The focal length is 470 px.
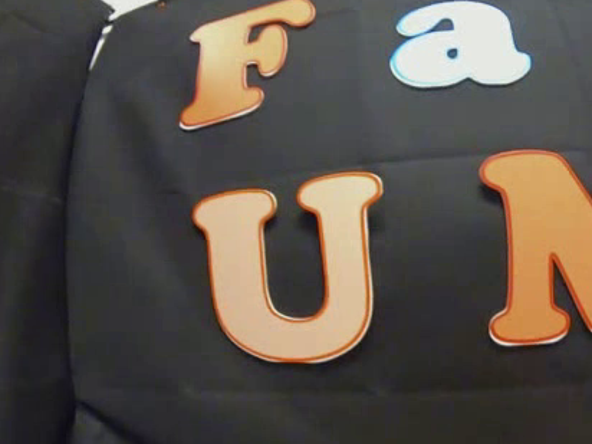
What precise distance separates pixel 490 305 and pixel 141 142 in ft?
2.466

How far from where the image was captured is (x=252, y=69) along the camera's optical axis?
868 millimetres

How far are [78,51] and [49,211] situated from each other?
0.443 meters

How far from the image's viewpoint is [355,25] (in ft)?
2.695

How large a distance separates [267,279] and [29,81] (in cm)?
71.2

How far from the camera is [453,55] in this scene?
2.471ft

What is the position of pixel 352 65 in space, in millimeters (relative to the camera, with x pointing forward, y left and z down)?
(802, -91, -332)

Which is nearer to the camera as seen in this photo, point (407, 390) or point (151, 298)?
point (407, 390)

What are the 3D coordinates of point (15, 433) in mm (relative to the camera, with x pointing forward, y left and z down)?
(668, 562, 404)

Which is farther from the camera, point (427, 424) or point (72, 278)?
point (72, 278)

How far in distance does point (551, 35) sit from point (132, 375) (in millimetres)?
1099

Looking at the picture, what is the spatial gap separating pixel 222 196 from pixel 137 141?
0.870ft

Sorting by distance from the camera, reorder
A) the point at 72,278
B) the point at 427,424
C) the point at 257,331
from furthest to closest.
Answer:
the point at 72,278, the point at 257,331, the point at 427,424

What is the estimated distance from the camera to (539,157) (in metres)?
0.659

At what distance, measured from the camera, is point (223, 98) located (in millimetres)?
869

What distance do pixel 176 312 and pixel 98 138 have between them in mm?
466

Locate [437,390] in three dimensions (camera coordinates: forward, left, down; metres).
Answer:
(0.663, -0.224, 0.304)

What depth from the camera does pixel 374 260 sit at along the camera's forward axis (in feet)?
2.360

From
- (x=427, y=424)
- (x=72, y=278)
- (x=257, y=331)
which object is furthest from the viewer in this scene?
(x=72, y=278)

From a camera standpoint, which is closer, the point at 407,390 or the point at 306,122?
the point at 407,390

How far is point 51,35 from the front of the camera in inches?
33.96

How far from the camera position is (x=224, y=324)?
31.18 inches

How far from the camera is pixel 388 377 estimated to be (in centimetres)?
69.2
